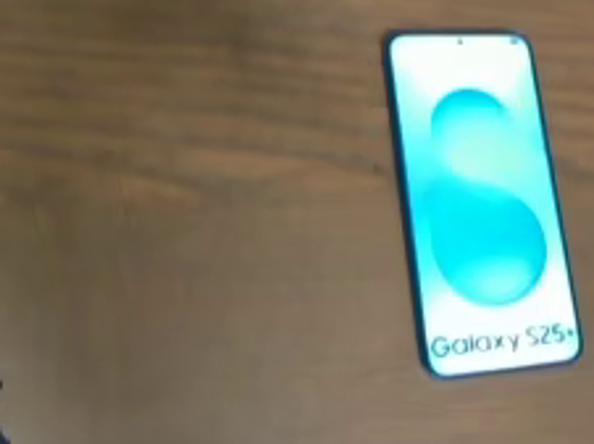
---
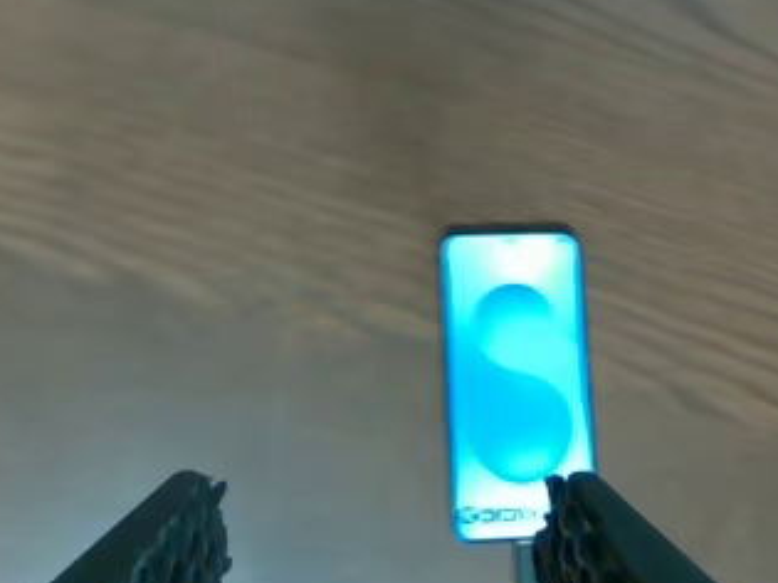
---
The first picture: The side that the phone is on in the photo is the right.
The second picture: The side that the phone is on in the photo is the right.
